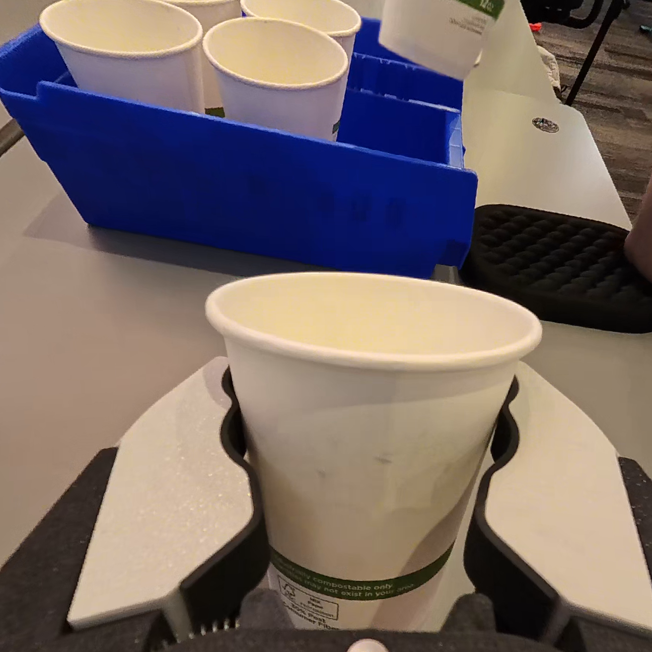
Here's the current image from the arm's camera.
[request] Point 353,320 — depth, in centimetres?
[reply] The range from the camera to point 353,320 is 15.3 centimetres.
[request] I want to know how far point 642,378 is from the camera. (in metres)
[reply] From the viewpoint of this photo, point 642,378 is 0.277 metres away.
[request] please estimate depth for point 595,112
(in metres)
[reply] The range from the camera to point 595,112 is 2.377 metres.
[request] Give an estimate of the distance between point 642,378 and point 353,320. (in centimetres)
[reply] A straight line from point 642,378 to point 353,320 would be 26.3 centimetres long.
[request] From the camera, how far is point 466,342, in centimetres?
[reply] From the lens, point 466,342 is about 13.2 centimetres away.
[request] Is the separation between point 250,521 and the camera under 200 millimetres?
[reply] Yes
